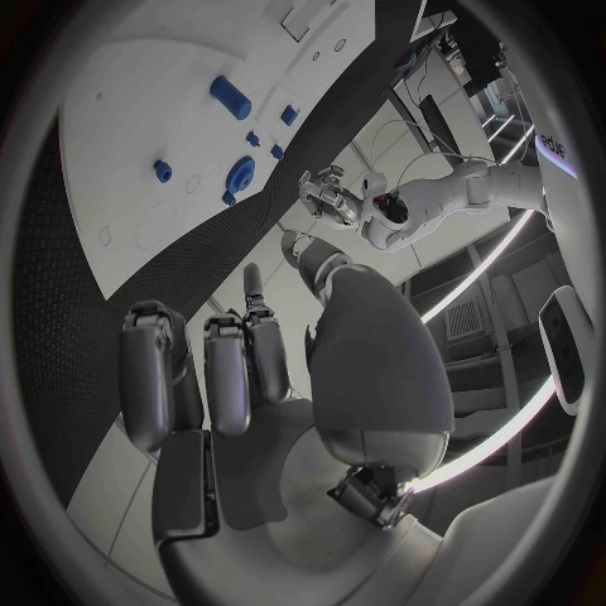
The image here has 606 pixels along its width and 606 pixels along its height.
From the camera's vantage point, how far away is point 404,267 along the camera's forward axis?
137.6cm

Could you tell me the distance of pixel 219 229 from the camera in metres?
0.375

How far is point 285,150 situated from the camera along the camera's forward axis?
0.359m

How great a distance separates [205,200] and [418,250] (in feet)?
5.371

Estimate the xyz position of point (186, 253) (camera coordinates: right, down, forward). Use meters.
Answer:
(-0.228, -0.082, 0.298)

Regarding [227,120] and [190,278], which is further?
[190,278]

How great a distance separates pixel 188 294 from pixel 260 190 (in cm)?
34.2

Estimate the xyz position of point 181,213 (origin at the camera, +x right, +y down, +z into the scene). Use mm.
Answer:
(-166, -102, 197)

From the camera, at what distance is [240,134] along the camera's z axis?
18.2cm

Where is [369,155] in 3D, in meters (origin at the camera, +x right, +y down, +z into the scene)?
(0.593, -0.976, 1.134)

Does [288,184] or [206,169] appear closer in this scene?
[206,169]

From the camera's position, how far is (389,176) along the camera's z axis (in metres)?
1.157

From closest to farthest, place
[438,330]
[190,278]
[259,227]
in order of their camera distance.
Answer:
1. [190,278]
2. [259,227]
3. [438,330]

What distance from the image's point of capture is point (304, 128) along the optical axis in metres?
0.329

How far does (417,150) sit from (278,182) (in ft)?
4.287

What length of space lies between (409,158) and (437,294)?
2.161 m

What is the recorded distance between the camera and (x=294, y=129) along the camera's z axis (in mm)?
288

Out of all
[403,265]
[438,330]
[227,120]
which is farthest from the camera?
[438,330]

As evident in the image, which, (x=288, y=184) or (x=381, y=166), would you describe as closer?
(x=288, y=184)

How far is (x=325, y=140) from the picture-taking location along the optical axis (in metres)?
0.554

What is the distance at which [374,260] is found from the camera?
1445mm

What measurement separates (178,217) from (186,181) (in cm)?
5.3

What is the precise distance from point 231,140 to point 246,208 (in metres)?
0.281
